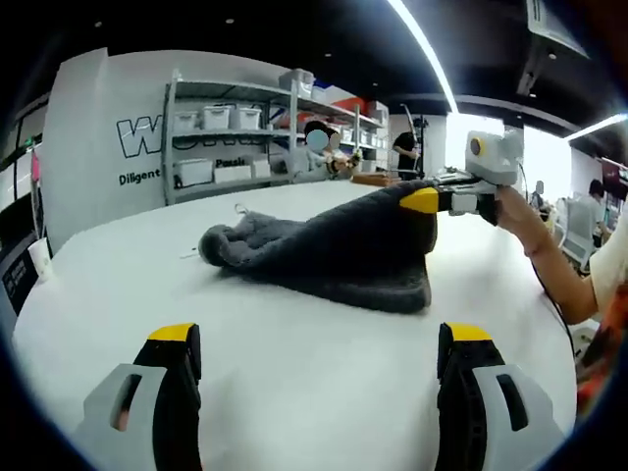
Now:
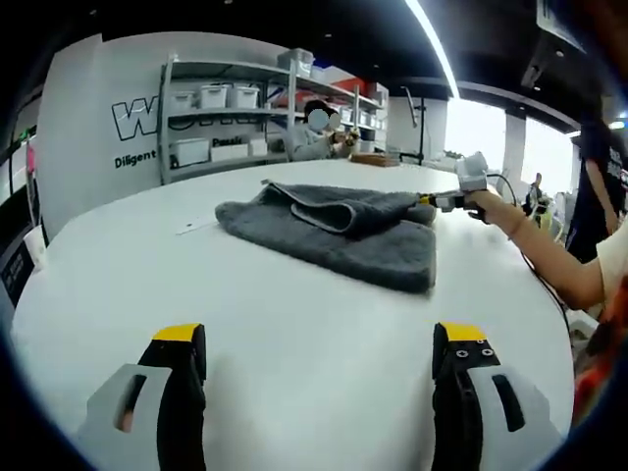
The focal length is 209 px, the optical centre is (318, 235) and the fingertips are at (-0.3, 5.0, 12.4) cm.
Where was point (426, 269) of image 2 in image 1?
[421, 290]
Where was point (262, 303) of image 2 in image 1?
[259, 329]
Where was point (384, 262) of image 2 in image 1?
[379, 286]
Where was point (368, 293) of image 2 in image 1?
[364, 317]
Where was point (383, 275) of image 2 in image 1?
[378, 298]
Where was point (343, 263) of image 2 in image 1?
[339, 290]
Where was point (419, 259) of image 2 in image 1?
[414, 281]
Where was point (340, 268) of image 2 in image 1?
[336, 296]
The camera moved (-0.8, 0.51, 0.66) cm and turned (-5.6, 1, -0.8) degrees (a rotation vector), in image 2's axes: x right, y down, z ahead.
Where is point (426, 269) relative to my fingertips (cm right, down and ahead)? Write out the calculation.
In image 1: (421, 290)
Lens distortion: noticeable, but triangulation still works here
Corrected for the turn = (421, 290) rotated by (5.6, -1, 0.8) degrees = (414, 270)
Shift in x = 414 - 426 = -12 px
Pixels from centre = 414 - 318 = 96 px
Depth = (focal length * move right - pixels from centre * move ahead) / shift = (209 * (-0.8) - 96 * 0.66) / (-12) = (-167.2 - 63.36) / (-12) = -230.56 / (-12) = 19.2 cm
Right of the camera ≈ 11.2 cm
Down from the camera ≈ 3.5 cm
From the fingertips = (right, down, depth) - fingertips = (11.2, 3.5, 19.2) - (-0.3, 5.0, 12.4) = (11.5, -1.5, 6.8) cm
Between the fingers? no
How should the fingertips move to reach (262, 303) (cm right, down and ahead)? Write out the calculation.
In image 1: (259, 329)
Lens distortion: small
Corrected for the turn = (259, 329) rotated by (5.6, -1, 0.8) degrees = (256, 305)
Shift in x = 256 - 262 = -6 px, too small to triangulate
Estimated depth ≈ 17.8 cm
Right of the camera ≈ -5.0 cm
Down from the camera ≈ 6.2 cm
From the fingertips = (right, down, depth) - fingertips = (-5.0, 6.2, 17.8) - (-0.3, 5.0, 12.4) = (-4.7, 1.2, 5.4) cm
Between the fingers? no
